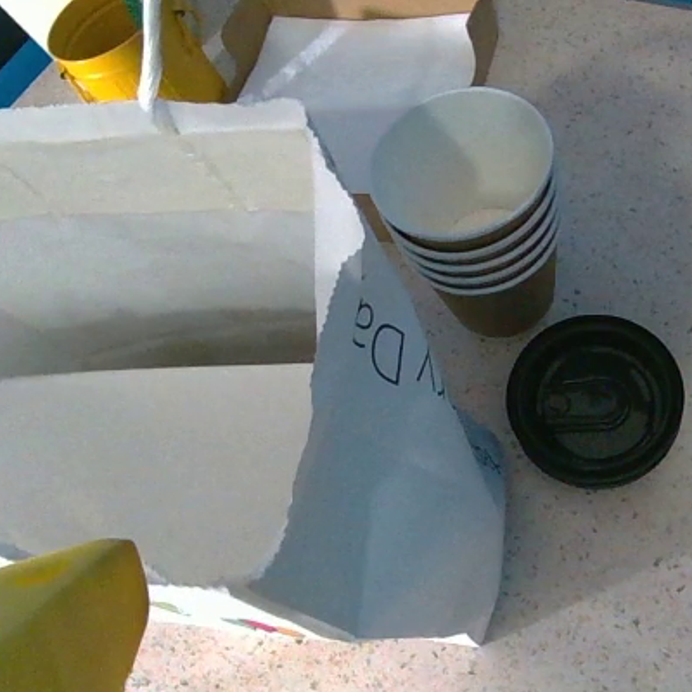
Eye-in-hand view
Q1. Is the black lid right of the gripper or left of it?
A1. Right

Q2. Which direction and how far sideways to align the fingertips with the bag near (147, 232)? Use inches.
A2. Left: 4.4 in

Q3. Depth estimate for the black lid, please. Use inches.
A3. 14.4 in

